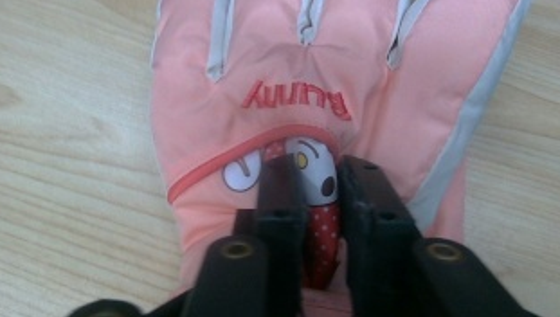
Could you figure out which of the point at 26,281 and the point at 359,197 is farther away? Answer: the point at 26,281
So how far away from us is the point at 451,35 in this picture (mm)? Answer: 111 millimeters
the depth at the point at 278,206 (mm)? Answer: 79 millimeters
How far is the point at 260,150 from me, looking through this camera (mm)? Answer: 100 millimeters
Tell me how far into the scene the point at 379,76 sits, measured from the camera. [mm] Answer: 115 millimeters
